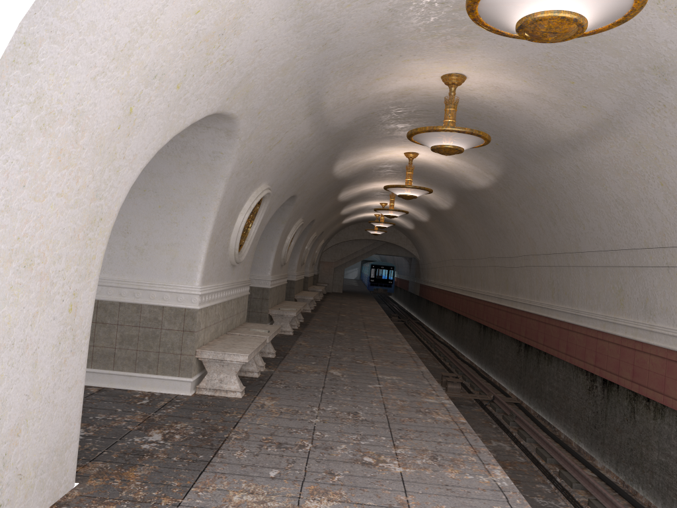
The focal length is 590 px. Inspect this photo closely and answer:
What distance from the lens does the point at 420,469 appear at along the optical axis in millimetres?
4824

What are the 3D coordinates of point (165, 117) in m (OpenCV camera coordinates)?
(-1.18, -0.93, 4.00)

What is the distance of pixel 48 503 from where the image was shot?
3533 mm

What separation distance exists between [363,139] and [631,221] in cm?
446

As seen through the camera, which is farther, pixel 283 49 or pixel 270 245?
pixel 270 245

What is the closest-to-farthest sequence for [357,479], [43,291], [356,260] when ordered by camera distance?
[43,291], [357,479], [356,260]

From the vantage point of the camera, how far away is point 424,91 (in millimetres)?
7724

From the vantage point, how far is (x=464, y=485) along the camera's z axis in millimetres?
4565

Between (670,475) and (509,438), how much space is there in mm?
3440

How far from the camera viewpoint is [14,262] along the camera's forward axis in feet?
9.46

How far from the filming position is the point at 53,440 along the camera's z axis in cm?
352

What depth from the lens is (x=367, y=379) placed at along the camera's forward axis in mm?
8493

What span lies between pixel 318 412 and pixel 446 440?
1418 millimetres

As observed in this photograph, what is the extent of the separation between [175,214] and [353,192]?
35.9 ft

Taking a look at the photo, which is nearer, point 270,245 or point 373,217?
point 270,245

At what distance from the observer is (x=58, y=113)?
284cm

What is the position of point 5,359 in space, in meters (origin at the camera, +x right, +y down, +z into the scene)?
(-1.67, 0.53, 2.94)

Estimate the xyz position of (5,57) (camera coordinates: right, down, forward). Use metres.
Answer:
(-1.32, -0.78, 2.32)

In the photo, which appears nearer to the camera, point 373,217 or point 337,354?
point 337,354

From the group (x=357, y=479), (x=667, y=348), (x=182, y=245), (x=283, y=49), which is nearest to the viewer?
(x=357, y=479)

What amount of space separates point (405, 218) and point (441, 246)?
2587mm

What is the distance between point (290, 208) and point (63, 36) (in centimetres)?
941

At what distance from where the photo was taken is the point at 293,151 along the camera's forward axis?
318 inches
